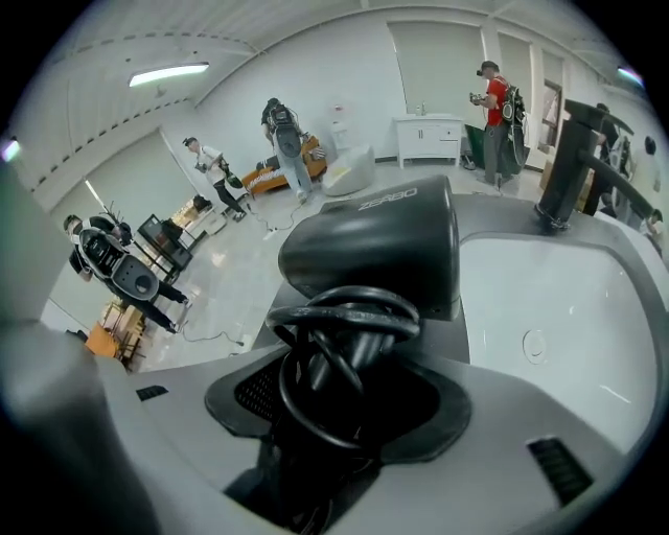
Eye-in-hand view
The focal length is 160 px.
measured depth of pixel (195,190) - 266.6 cm
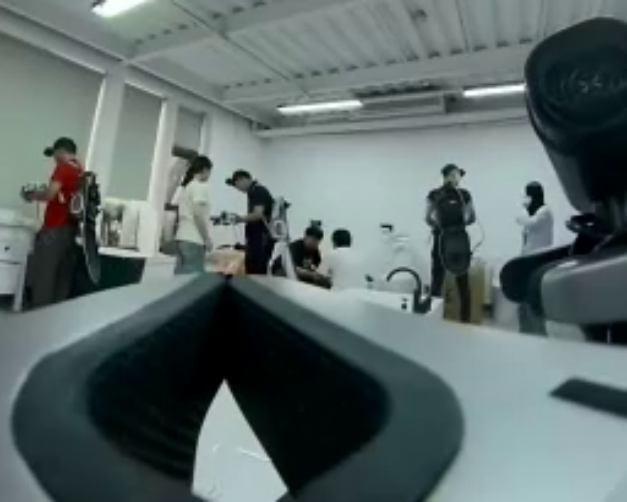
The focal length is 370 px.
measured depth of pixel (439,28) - 305.3 cm
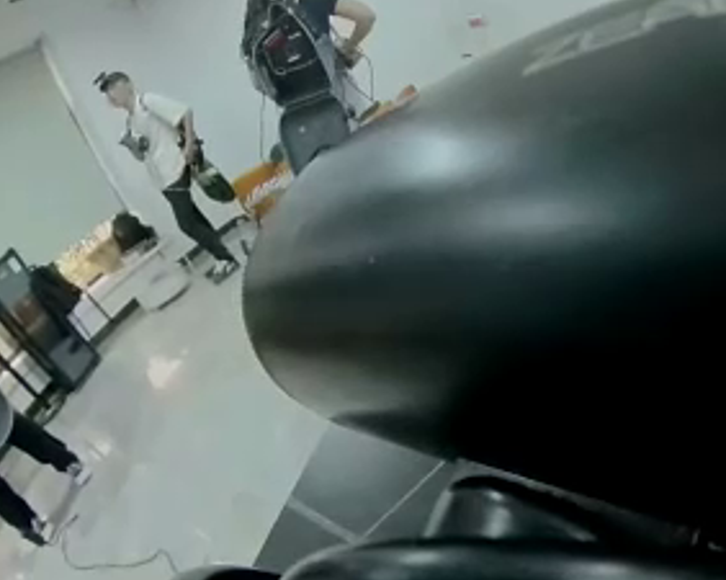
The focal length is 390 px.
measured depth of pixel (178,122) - 284.9 cm
